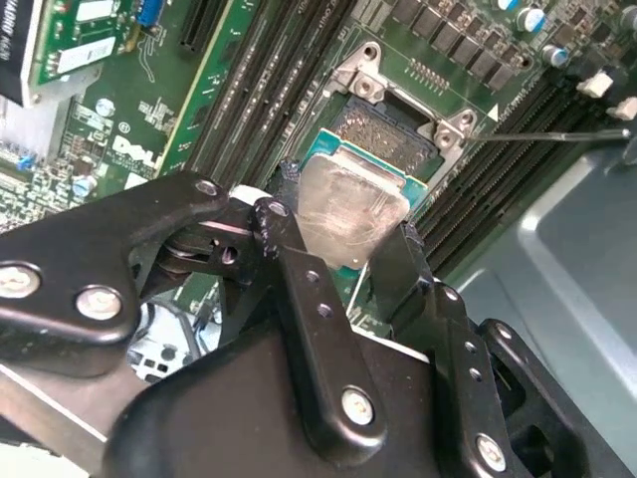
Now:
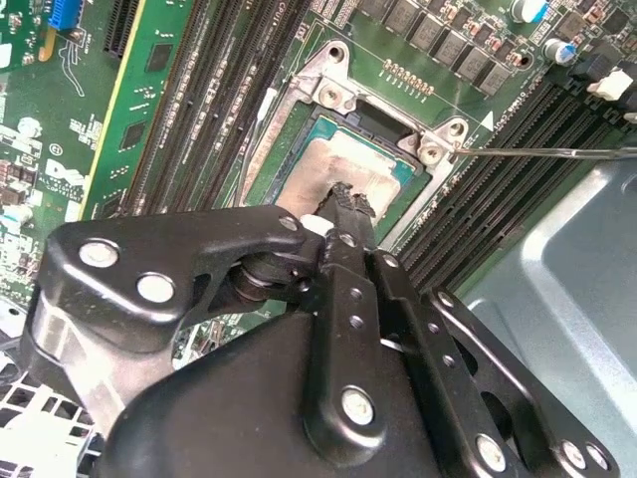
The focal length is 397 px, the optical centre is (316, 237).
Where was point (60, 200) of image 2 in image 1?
[122, 172]
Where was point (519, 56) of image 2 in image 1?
[521, 59]
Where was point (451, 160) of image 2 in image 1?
[461, 146]
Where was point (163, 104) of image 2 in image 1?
[223, 90]
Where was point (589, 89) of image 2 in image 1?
[578, 87]
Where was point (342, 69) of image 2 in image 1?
[375, 65]
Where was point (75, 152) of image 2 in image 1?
[140, 130]
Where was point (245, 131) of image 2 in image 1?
[289, 116]
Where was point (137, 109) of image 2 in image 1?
[206, 93]
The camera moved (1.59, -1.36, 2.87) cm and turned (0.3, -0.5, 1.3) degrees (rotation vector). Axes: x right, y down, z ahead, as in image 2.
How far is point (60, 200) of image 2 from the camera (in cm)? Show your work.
In image 1: (122, 172)
Lens distortion: small
Without the rotation = (122, 172) rotated by (-0.3, 0.5, -1.3) degrees = (125, 179)
Disparity in x = 125 - 60 = 65 px
Pixels from centre = 125 - 316 = -191 px
Depth = (focal length · move right - pixels from centre · move ahead) / disparity = (397 · 1.59 - (-191) · 2.87) / 65 = (631.23 - (-548.17)) / 65 = 1179.4 / 65 = 18.1 cm
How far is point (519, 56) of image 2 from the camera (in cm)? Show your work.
In image 1: (521, 59)
Lens distortion: small
Without the rotation = (521, 59) rotated by (-0.3, 0.5, -1.3) degrees = (521, 56)
Disparity in x = 521 - 519 = 2 px, too small to triangulate
Estimated depth ≈ 14.1 cm
